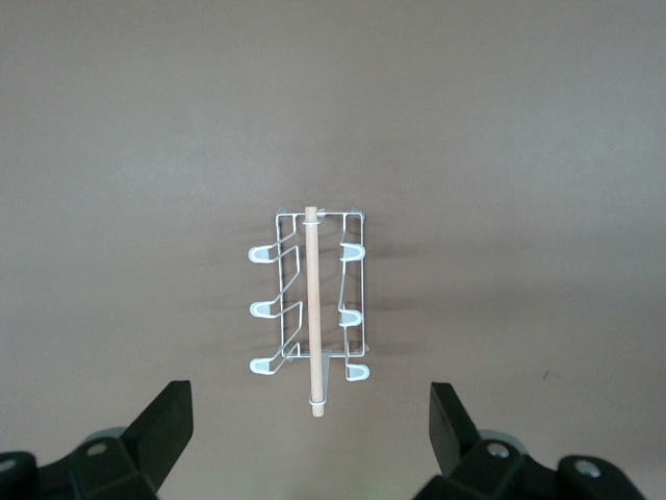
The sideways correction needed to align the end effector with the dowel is 1.8 cm to the left.
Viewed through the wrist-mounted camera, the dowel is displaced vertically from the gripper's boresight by 8.5 cm up.
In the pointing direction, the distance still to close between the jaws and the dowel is 28.8 cm.
